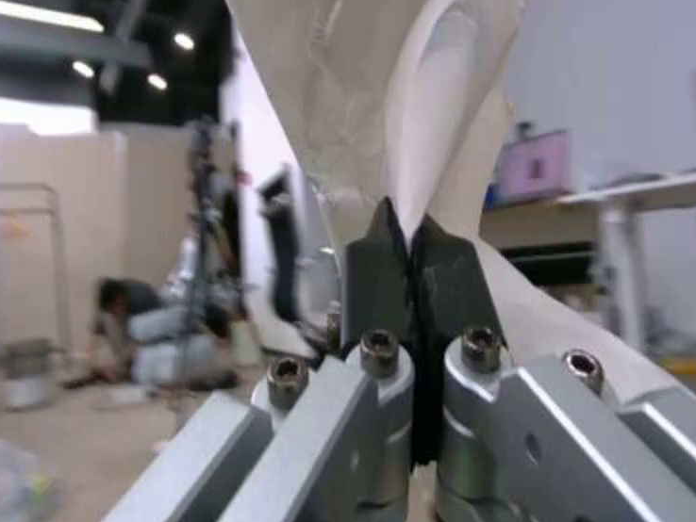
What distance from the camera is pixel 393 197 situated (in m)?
0.14

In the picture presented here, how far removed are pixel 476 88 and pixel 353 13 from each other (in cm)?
4.2

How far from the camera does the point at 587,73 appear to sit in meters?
3.48

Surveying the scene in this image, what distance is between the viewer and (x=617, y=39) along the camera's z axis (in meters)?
3.29

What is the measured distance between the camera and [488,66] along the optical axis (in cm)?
13.6

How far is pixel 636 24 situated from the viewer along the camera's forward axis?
10.451ft

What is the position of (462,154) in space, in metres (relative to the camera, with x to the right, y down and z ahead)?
(0.037, -0.026, 0.145)

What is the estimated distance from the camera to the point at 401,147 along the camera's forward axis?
13.6 centimetres

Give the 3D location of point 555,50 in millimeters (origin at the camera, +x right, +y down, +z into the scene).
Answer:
(1707, -1303, 3678)

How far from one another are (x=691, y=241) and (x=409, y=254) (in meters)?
3.82

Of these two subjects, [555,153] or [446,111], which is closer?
[446,111]

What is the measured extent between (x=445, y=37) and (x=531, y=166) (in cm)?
200.4

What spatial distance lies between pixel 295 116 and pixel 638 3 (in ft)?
12.84

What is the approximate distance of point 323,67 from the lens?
0.14 metres

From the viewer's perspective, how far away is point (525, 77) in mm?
3903

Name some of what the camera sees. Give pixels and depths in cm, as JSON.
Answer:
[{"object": "tissue", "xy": [376, 33], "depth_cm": 14.3}]
